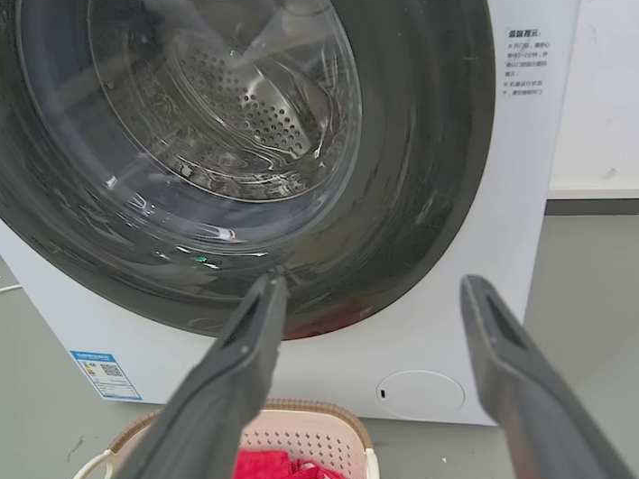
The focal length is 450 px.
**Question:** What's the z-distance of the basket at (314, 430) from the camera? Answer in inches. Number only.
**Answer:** 20.8

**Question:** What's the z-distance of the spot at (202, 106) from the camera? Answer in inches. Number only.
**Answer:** 18.9

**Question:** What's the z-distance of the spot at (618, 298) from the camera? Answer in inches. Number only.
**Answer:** 29.9

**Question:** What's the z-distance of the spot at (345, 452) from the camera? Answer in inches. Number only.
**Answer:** 20.7

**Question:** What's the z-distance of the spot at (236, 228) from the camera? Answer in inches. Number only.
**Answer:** 19.2

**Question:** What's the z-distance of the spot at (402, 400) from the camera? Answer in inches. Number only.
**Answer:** 22.9

